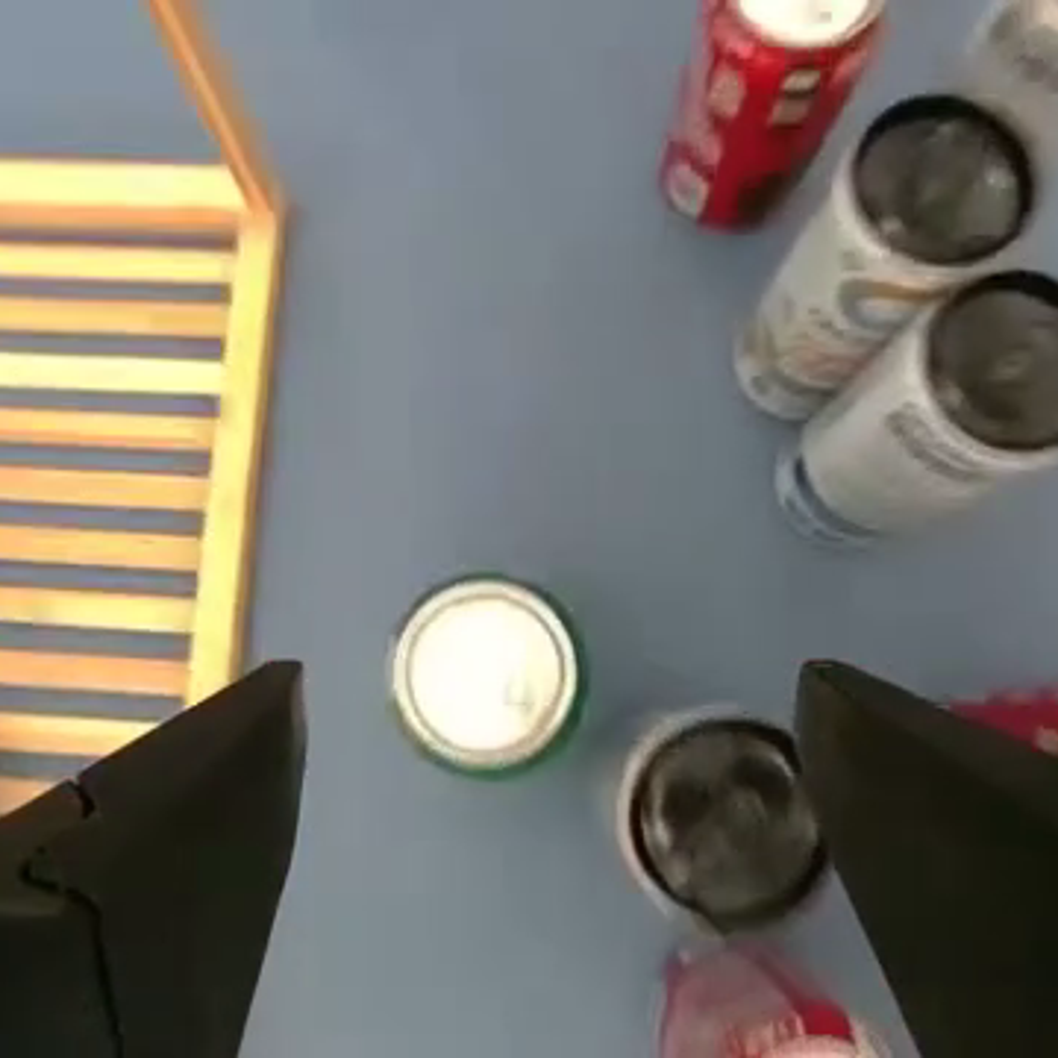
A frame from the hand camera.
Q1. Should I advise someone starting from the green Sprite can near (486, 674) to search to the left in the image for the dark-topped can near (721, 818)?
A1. no

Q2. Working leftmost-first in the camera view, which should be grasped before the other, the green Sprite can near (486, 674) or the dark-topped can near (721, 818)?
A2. the green Sprite can

